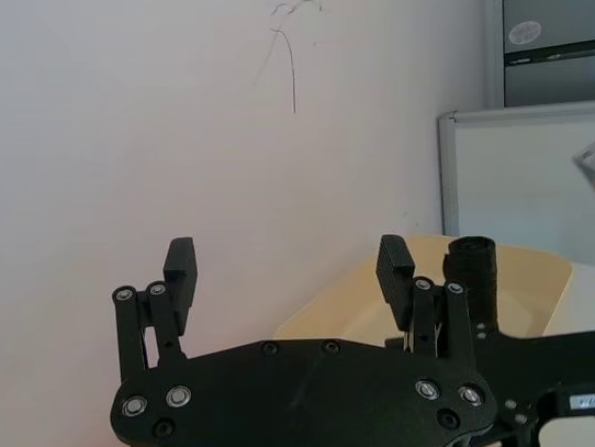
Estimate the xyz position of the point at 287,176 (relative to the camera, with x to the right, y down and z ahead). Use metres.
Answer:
(-0.014, -0.063, 0.580)

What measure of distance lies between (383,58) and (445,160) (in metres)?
0.33

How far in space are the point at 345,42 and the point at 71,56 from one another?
419mm

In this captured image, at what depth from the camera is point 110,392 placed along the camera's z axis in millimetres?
406

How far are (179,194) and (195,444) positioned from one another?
0.37m

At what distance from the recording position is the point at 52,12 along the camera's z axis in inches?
12.84

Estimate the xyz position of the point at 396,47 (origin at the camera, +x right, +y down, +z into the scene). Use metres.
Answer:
(0.177, -0.314, 0.768)

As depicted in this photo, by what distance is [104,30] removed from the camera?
36.1 cm

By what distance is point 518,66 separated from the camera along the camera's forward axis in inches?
42.66

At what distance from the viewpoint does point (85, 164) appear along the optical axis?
36.5 cm

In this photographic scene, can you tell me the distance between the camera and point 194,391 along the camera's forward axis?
11.6 cm

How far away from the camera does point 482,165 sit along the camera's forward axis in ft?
3.00

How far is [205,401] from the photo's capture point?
113mm

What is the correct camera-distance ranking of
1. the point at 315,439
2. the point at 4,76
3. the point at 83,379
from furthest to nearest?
the point at 83,379
the point at 4,76
the point at 315,439

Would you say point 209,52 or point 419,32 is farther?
point 419,32

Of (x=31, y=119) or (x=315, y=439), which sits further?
(x=31, y=119)

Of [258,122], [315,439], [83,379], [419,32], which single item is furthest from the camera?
[419,32]

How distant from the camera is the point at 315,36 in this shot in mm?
589

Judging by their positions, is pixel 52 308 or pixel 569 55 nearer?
pixel 52 308

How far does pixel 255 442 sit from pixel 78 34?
0.36 m

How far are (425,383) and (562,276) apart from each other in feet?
1.88

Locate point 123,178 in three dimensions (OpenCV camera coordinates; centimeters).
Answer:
(-16.2, -4.2, 39.6)

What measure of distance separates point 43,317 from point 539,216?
870 millimetres
